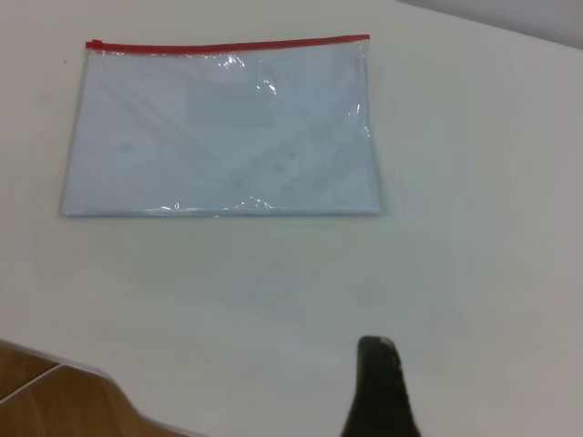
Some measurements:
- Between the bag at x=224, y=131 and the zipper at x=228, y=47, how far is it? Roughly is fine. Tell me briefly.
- The distance is about 13cm.
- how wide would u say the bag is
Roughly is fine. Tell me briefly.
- It's about 32cm across.
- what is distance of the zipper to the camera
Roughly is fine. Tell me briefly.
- The camera is 66cm from the zipper.
